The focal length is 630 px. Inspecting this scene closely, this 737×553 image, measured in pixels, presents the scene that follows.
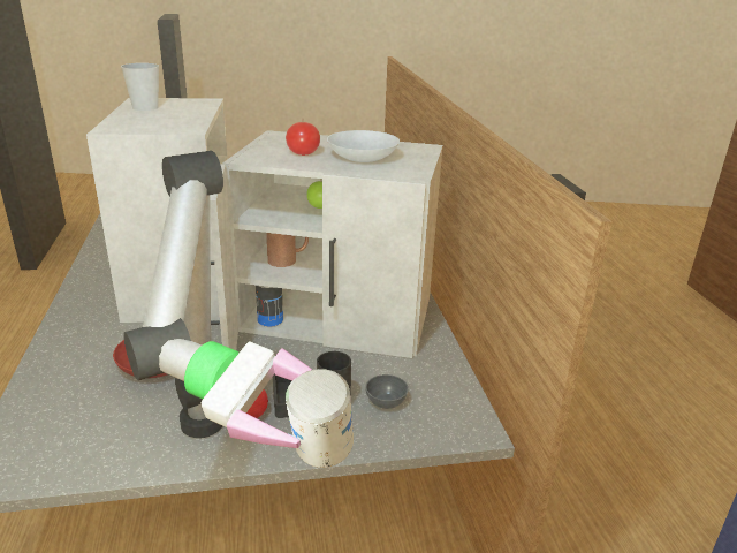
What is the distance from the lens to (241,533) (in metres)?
1.81

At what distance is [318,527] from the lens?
1.84 m

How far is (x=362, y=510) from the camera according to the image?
190.0 cm

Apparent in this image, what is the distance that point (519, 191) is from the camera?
1.35 metres

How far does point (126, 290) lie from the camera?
62.31 inches

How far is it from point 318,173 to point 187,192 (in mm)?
491

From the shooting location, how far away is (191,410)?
4.078ft

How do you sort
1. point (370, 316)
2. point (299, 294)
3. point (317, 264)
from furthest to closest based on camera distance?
point (299, 294)
point (317, 264)
point (370, 316)

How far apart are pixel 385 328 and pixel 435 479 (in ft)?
2.52

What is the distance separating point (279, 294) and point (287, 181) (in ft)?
1.10

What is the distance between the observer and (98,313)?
165.8 cm

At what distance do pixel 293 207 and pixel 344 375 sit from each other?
48.1 centimetres

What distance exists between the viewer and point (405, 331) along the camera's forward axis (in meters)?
1.49

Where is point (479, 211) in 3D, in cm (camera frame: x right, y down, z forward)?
(28.4, -16.6, 160.2)

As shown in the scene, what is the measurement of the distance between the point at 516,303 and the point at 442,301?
1.907 ft

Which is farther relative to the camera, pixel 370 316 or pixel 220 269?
pixel 370 316

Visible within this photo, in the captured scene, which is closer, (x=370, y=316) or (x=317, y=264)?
(x=370, y=316)

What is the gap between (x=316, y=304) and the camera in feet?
5.60

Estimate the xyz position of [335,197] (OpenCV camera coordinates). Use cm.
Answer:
(-7.2, -17.2, 136.6)

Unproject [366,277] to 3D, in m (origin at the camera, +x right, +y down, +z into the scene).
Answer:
(-0.004, 0.001, 1.440)

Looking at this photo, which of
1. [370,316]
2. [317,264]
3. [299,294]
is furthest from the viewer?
[299,294]

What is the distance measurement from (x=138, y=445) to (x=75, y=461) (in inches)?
4.51

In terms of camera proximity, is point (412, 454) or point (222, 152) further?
point (222, 152)
